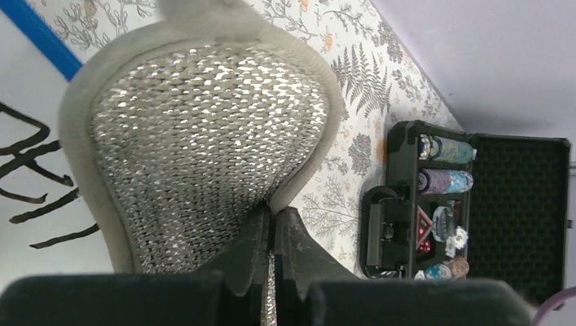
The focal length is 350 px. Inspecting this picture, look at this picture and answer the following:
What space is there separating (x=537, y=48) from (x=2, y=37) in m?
0.646

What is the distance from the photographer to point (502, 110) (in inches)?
28.15

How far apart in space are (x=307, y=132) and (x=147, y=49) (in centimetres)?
5.8

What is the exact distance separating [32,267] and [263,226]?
213 millimetres

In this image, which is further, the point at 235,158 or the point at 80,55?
the point at 80,55

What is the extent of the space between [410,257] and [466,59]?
35.1cm

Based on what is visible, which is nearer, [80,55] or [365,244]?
[80,55]

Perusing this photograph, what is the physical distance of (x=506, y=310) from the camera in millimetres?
32

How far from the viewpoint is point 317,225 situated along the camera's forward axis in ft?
1.451

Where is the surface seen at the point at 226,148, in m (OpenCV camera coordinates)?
(-0.022, -0.005, 0.123)

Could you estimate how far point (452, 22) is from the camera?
532 millimetres

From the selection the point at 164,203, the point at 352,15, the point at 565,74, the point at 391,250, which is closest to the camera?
the point at 164,203

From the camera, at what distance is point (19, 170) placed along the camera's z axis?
23.1 centimetres

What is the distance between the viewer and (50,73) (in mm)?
243

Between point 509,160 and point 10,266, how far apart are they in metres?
0.761

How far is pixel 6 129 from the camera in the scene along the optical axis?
0.738 feet

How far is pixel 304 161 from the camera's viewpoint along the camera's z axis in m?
0.131

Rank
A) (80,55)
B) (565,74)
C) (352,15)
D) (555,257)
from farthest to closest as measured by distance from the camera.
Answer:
(555,257) → (565,74) → (352,15) → (80,55)

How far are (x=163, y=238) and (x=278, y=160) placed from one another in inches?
2.28

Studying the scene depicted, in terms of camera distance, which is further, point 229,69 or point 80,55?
point 80,55

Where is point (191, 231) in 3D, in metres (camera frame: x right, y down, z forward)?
(-0.039, 0.028, 0.141)

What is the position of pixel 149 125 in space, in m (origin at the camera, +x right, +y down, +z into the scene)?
(-0.046, -0.012, 0.114)

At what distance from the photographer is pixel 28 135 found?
0.766ft
